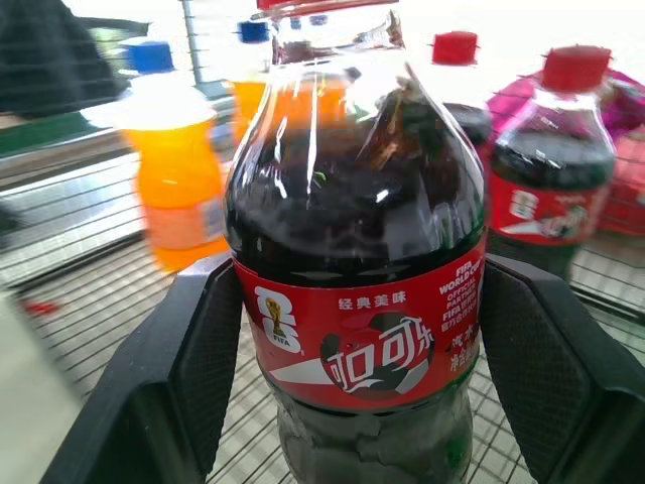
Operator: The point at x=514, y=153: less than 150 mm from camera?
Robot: no
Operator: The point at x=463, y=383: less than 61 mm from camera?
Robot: no
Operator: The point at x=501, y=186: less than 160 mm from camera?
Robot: no
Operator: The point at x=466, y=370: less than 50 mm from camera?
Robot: no
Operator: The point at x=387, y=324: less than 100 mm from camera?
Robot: yes
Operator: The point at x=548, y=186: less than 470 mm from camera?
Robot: yes
